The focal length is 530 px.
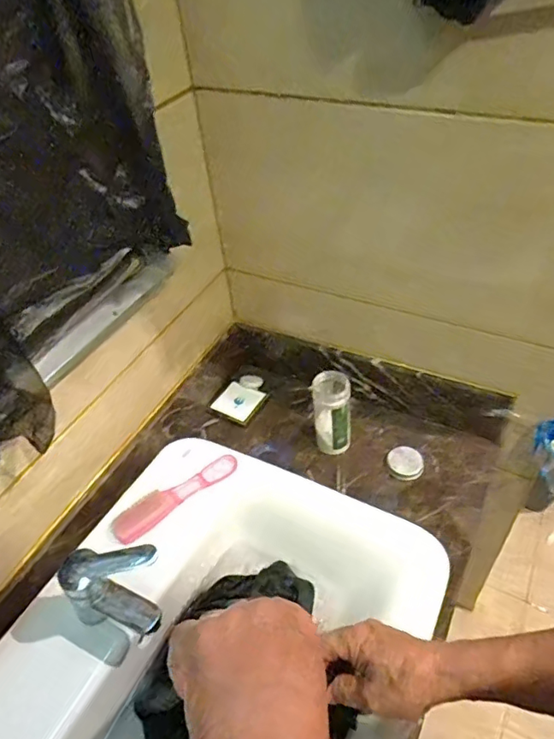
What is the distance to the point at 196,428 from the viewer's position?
0.943m

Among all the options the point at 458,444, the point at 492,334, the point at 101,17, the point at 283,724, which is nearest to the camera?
the point at 283,724

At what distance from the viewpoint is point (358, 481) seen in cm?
86.6

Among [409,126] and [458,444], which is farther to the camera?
[458,444]

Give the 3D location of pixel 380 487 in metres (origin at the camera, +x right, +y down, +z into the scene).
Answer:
(0.169, 0.194, 0.861)

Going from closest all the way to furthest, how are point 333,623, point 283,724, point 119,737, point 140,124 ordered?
point 283,724
point 140,124
point 119,737
point 333,623

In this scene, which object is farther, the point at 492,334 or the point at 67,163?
the point at 492,334

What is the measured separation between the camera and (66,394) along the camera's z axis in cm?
79.8

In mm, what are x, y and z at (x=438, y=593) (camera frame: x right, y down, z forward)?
(205, 284, 669)

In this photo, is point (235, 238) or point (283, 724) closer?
point (283, 724)

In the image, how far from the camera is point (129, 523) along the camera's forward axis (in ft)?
2.358

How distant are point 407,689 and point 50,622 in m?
0.433

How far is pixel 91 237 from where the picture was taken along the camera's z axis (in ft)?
1.984

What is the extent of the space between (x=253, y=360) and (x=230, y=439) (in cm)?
17.6

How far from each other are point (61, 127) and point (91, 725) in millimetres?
660

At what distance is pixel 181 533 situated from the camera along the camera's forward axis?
746 millimetres

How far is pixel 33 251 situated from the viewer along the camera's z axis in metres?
0.563

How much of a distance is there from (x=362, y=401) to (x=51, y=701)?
651 millimetres

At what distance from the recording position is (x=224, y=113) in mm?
747

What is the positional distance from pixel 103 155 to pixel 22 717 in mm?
630

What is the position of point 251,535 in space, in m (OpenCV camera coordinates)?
(-0.036, 0.240, 0.759)

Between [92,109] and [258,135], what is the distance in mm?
280

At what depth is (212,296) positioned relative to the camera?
96.1cm
